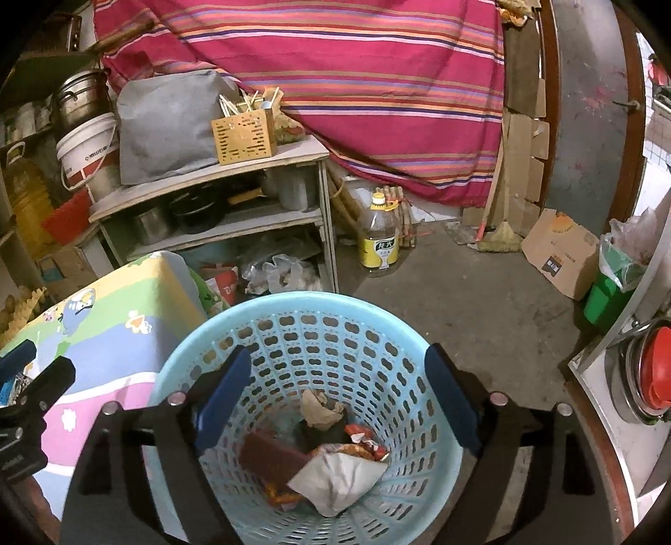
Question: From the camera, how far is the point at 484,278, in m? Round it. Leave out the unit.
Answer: 1.02

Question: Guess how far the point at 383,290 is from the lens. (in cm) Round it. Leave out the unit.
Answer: 100

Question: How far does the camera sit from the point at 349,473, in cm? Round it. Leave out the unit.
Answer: 22

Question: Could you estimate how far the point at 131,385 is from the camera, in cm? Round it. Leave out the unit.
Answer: 19

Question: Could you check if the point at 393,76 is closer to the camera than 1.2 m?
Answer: Yes.

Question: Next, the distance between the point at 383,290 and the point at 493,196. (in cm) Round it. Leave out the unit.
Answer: 79

